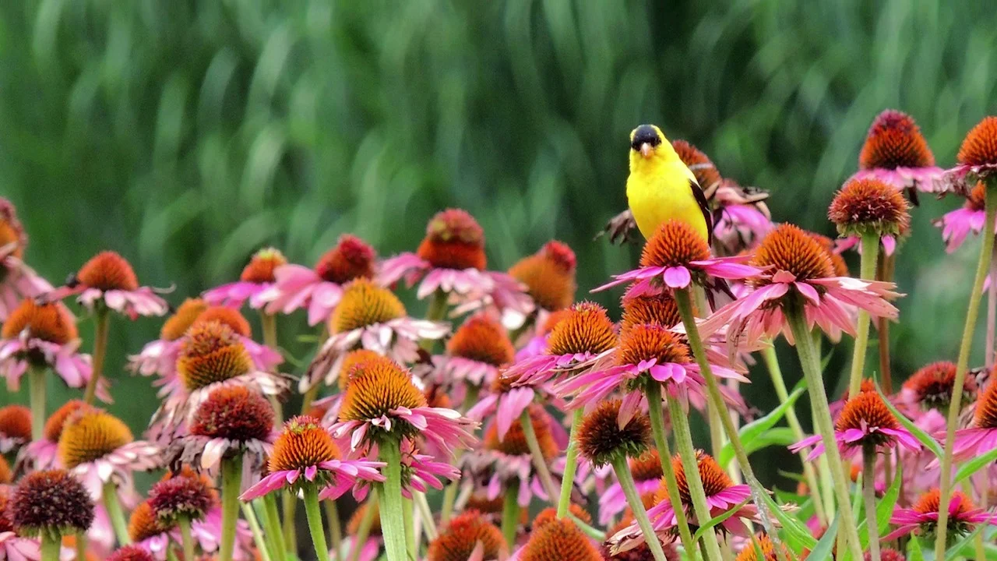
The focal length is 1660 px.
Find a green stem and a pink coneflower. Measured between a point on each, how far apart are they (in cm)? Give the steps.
Green stem: at (723, 418), depth ≈ 79.8 cm
Pink coneflower: at (801, 290), depth ≈ 80.4 cm
Offset across the image ≈ 7.3 cm
Depth offset = 80.4 - 79.8 = 0.6 cm
Total distance = √(offset across the image² + depth offset²) = √(7.3² + 0.6²) = 7.3 cm
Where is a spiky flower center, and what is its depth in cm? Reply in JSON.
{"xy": [379, 390], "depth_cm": 87.8}
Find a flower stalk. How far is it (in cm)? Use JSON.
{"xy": [862, 315], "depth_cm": 90.2}
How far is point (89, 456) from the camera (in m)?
1.149
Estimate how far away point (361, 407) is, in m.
0.883
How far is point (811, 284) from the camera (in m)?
0.818
